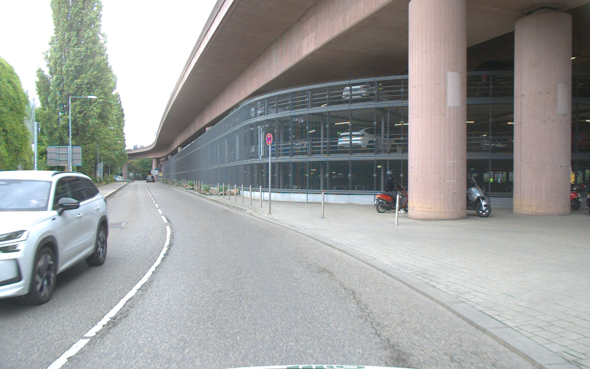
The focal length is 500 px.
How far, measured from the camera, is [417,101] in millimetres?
17215

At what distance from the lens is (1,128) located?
27.2m

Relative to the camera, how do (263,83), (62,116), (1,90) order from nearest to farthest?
(1,90) → (263,83) → (62,116)

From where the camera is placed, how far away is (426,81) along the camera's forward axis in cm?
1695

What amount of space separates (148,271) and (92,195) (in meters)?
1.81

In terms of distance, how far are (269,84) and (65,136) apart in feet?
100

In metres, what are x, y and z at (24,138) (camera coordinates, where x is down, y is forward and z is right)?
(-2.64, 32.25, -17.88)

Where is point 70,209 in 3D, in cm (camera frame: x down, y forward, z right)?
(40, 736, -340)

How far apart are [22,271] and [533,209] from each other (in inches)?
687

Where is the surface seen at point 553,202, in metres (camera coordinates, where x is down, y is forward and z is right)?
(0.75, 18.35, 9.38)

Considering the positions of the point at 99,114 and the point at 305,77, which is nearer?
the point at 305,77

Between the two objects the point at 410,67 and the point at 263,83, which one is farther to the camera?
the point at 263,83

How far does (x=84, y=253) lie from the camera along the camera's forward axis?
26.0 feet

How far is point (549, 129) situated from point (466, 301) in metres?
14.8

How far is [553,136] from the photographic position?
18.3m

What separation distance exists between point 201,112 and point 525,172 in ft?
179

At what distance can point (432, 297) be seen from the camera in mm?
6244

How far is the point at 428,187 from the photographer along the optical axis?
16.9 metres

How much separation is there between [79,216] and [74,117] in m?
52.2

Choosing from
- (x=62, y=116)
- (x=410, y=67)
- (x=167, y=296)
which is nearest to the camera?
(x=167, y=296)

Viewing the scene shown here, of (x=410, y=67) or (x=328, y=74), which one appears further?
(x=328, y=74)

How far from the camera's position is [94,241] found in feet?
27.4

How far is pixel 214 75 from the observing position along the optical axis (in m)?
44.6
